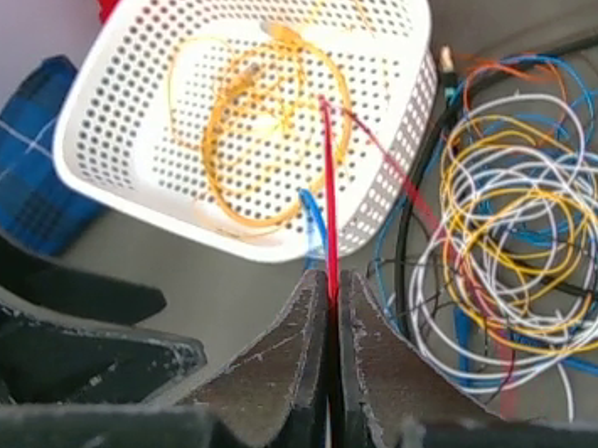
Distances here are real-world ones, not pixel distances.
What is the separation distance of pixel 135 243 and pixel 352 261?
243mm

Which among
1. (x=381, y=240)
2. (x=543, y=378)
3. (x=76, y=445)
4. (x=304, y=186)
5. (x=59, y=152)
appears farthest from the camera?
(x=59, y=152)

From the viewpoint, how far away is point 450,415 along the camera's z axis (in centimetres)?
7.3

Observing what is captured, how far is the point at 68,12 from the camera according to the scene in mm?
832

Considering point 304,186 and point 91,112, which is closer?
point 304,186

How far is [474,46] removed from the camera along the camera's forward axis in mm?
515

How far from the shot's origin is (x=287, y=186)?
56.8cm

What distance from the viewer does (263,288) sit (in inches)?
21.76

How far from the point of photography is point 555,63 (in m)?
0.470

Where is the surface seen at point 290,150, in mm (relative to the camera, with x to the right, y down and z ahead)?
(-6, -64, 577)

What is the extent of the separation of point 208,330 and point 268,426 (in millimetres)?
509

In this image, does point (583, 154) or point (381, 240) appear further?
point (381, 240)

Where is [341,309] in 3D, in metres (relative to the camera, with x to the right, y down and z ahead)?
(0.008, 0.015, 0.119)

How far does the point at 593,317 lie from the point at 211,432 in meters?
0.417

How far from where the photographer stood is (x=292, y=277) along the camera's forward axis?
1.775 feet

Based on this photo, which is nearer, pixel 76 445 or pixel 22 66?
pixel 76 445

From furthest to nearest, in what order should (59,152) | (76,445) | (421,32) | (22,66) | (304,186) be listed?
1. (22,66)
2. (59,152)
3. (304,186)
4. (421,32)
5. (76,445)

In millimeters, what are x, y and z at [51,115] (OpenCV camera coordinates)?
(-255, -113, 699)

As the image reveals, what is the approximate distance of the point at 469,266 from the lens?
1.470ft

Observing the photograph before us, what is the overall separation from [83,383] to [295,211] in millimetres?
282

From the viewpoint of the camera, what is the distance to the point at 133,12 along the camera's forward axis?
0.658 meters

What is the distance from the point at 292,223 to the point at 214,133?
0.138 m

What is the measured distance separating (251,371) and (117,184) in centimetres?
58.4
